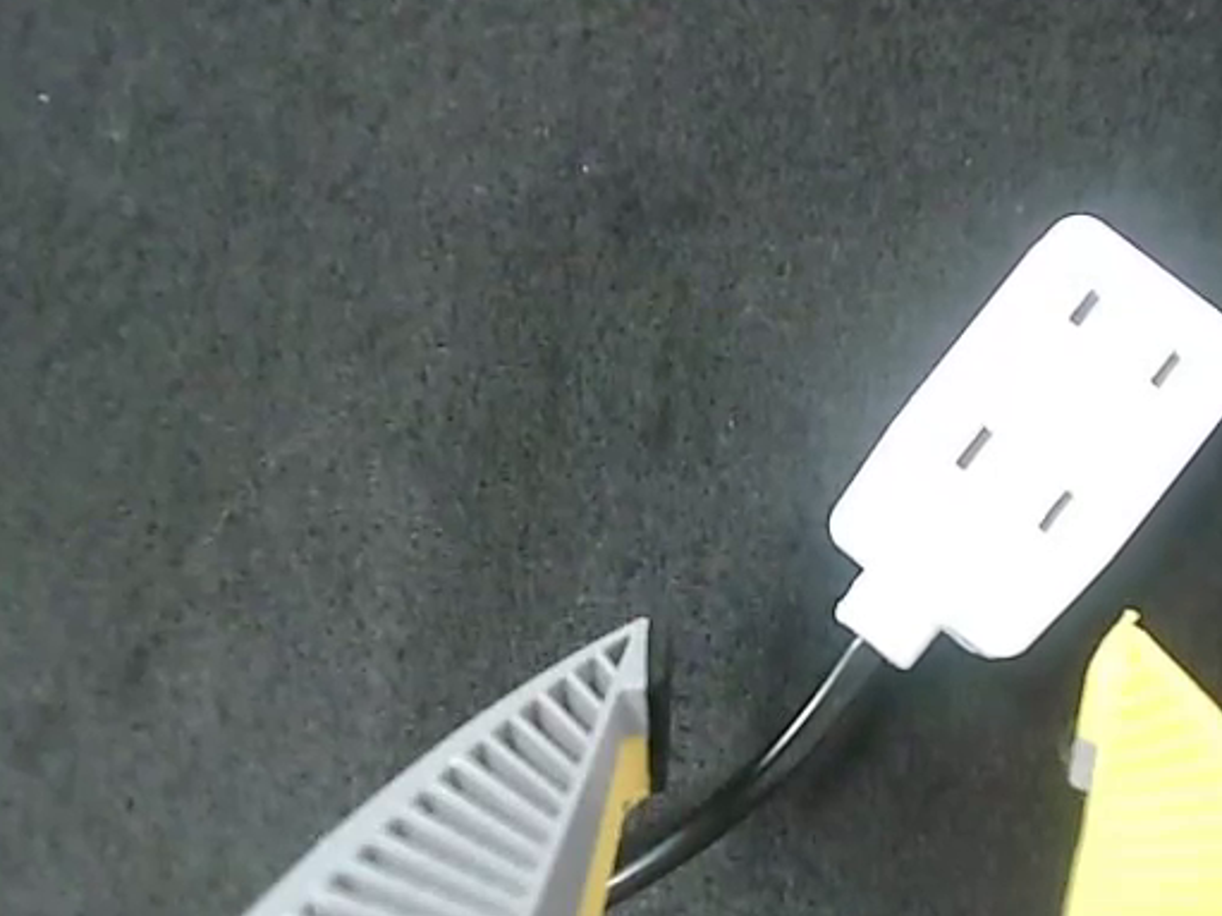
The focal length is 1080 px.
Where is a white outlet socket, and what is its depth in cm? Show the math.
Pixel: (1046, 474)
Opposite edges: (880, 643), (1173, 275)
Size in the image = √((1173 − 880)² + (643 − 275)²) = 470 px
Real size ≈ 5.6 cm
Distance = focal length × real size / size in the image = 1080 × 5.6 / 470 = 12.9 cm
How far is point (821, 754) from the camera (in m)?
0.149
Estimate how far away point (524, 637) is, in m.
0.152
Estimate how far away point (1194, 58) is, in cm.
14.7
